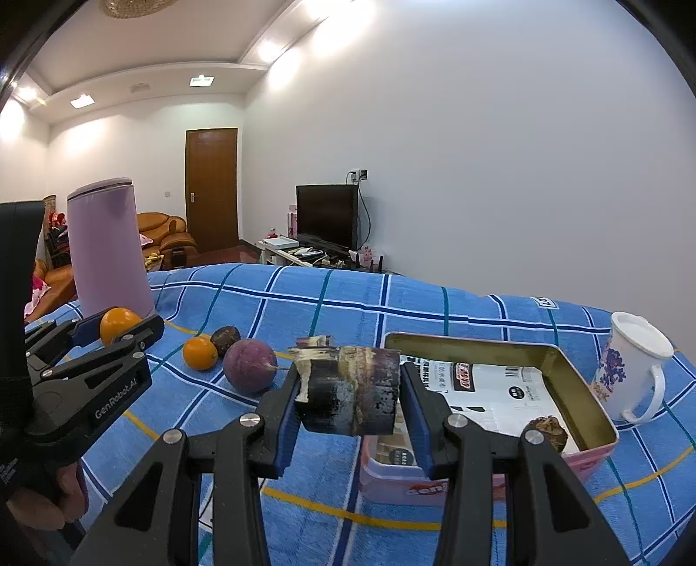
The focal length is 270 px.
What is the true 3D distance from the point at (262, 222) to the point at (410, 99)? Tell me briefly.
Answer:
distance from the point at (262, 222) to the point at (410, 99) is roughly 8.5 feet
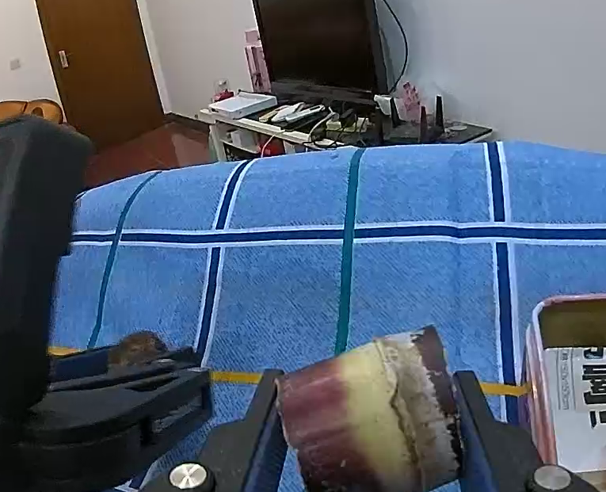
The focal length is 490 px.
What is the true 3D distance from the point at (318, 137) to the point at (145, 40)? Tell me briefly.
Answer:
distance from the point at (318, 137) to the point at (145, 40) is roughly 10.7 feet
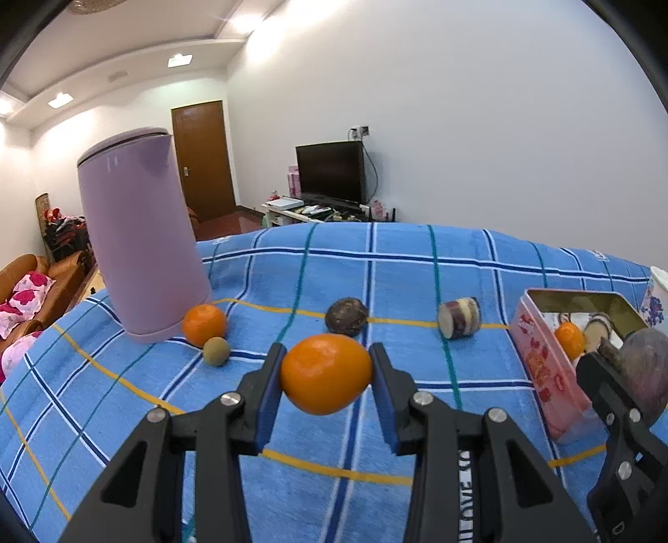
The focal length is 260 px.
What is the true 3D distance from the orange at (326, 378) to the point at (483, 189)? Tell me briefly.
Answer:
distance from the orange at (326, 378) to the point at (483, 189) is roughly 4.6 feet
